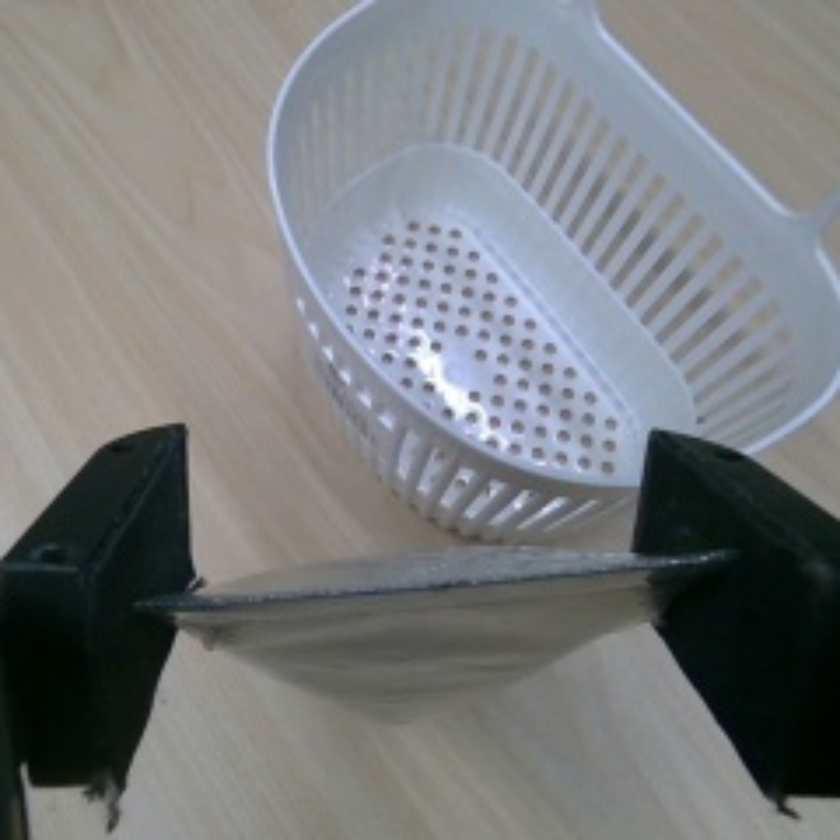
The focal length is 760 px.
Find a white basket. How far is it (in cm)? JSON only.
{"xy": [565, 288], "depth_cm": 28.1}
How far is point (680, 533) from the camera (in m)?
0.092
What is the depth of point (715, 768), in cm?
24.2
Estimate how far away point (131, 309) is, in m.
0.291
